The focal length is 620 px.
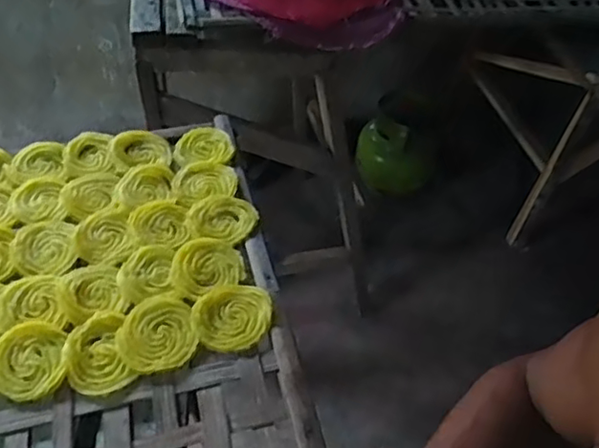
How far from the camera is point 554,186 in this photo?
1.676 metres

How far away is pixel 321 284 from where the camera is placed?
5.534 feet

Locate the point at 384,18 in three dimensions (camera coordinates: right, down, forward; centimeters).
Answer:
(15.0, -36.5, 110.7)

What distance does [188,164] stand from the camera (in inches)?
30.48

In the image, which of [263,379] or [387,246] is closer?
[263,379]

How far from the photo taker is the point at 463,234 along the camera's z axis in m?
1.877

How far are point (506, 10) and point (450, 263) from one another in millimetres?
794

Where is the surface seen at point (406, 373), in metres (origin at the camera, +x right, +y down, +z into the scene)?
(0.268, 0.377, 1.565)

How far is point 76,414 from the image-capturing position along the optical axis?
555 mm

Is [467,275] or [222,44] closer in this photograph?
[222,44]

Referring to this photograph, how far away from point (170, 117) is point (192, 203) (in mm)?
575

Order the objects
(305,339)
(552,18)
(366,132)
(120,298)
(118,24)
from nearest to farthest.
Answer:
(120,298) < (552,18) < (305,339) < (118,24) < (366,132)

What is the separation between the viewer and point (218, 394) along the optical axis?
568mm

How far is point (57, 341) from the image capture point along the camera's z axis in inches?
23.25

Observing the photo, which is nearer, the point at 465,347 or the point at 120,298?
the point at 120,298

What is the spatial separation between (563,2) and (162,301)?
3.474ft

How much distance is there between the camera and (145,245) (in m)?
0.671

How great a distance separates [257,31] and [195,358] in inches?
26.47

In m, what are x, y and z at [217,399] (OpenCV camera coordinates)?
(-0.074, 0.159, 0.563)

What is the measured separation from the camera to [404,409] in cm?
152.2

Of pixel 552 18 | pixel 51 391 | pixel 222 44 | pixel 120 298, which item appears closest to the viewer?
pixel 51 391

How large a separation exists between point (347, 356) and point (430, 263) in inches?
16.20

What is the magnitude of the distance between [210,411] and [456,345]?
3.800 feet
